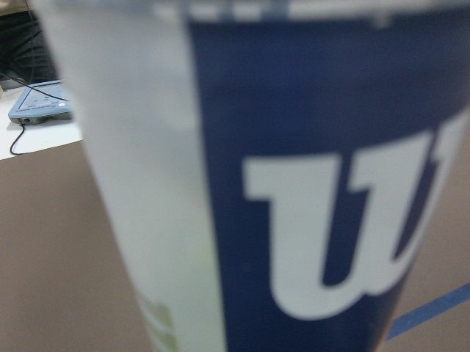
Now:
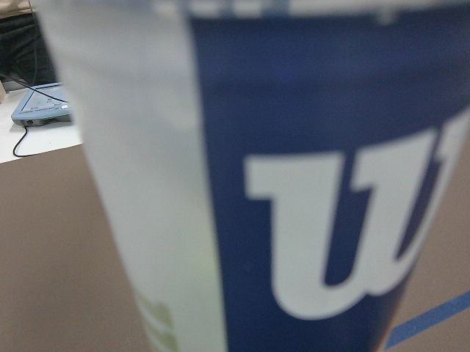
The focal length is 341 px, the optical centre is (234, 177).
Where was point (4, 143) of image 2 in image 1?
[1, 141]
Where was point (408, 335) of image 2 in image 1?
[402, 329]
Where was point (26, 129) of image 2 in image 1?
[23, 127]
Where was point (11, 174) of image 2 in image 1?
[7, 171]
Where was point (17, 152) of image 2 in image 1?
[14, 150]
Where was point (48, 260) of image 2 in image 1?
[43, 257]
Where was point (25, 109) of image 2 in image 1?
[22, 107]
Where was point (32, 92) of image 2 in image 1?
[29, 90]
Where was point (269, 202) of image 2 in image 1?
moved
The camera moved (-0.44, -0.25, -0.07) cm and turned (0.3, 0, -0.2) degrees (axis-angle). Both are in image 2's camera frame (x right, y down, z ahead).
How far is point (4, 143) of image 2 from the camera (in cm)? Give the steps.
Match in image 1: (1, 141)
Lens distortion: small
Without the rotation = (1, 141) rotated by (-0.3, 0, 0.2) degrees = (1, 142)
Shift in x = 1 − 4 = -3 px, too small to triangulate
Depth by eye ≈ 75.1 cm
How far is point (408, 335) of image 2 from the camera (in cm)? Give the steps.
Match in image 1: (402, 329)
Lens distortion: small
Without the rotation = (402, 329) rotated by (-0.3, 0, 0.2) degrees = (402, 332)
Shift in x = 402 − 408 = -6 px, too small to triangulate
Depth by eye ≈ 23.1 cm
